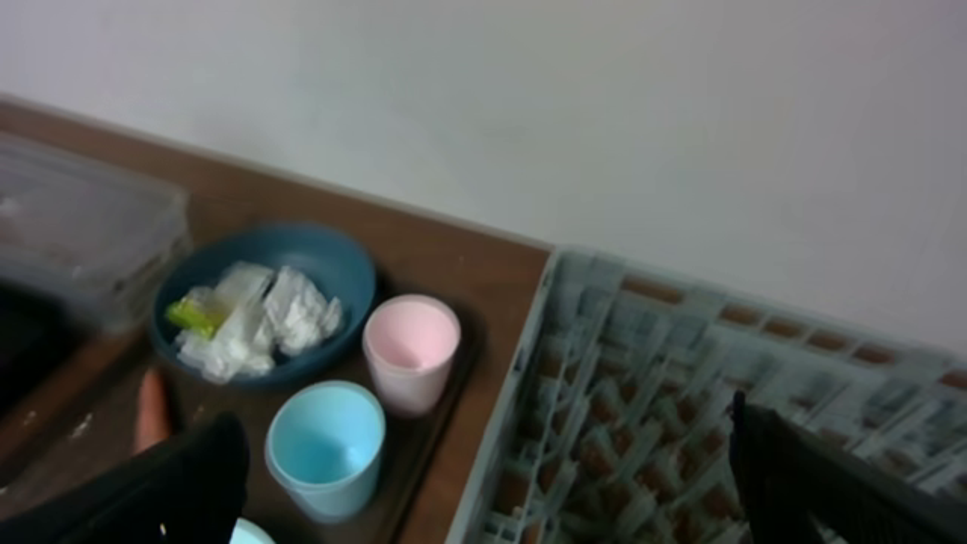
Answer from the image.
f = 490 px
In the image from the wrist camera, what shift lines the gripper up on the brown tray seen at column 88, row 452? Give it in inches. Left 12.4 inches, then down 8.8 inches
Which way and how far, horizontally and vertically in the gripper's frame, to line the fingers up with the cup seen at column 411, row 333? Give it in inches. Left 2.4 inches, then down 6.2 inches
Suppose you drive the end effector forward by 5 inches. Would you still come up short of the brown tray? Yes
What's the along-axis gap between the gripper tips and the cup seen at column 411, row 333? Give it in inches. 11.6 inches
